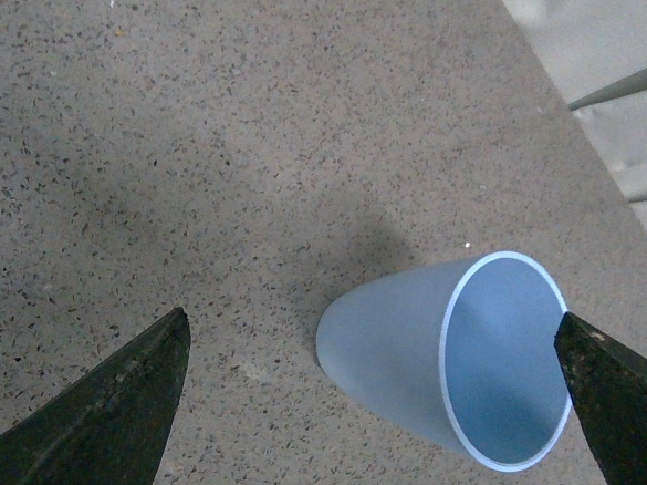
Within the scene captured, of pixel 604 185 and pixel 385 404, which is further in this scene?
pixel 604 185

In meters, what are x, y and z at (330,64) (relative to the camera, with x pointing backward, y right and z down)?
(-0.268, 0.004, -0.108)

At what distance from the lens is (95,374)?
7.6 centimetres

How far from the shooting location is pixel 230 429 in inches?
8.14

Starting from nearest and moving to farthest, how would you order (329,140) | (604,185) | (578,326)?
1. (578,326)
2. (329,140)
3. (604,185)

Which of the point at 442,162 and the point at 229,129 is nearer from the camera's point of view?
the point at 229,129

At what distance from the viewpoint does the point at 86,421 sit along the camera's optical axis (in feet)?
0.215

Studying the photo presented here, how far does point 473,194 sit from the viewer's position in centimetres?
32.1

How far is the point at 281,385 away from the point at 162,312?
7.0cm

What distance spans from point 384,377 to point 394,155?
0.522ft

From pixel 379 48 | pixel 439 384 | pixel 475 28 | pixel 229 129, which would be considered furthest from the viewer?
pixel 475 28

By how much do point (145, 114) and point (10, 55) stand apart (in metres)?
0.054

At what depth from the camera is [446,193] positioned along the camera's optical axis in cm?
30.5

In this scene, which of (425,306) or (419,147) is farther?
(419,147)

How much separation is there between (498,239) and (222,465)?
0.241 metres

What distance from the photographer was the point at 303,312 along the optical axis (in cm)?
23.4

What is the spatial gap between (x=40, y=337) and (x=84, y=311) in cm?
1.8

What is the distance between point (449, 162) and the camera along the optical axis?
12.26 inches

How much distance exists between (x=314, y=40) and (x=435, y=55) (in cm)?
10.5

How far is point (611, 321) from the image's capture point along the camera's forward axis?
0.400m

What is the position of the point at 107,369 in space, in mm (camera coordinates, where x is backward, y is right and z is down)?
(-77, -38, 22)

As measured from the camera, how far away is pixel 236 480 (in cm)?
20.5

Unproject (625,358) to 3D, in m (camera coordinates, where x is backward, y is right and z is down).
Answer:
(-0.082, 0.057, 0.022)
